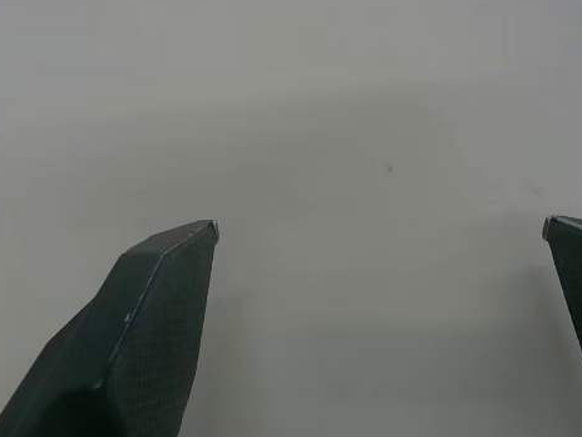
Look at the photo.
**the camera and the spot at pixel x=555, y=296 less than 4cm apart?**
no

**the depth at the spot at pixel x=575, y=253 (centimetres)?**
Around 8.3cm.

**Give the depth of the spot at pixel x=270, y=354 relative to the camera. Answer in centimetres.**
Approximately 9.8cm.

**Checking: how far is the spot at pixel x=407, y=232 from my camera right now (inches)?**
The spot at pixel x=407, y=232 sits about 4.2in away.

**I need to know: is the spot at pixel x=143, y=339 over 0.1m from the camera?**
no

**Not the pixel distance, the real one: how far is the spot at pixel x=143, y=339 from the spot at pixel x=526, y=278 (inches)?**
They're about 2.9in apart.

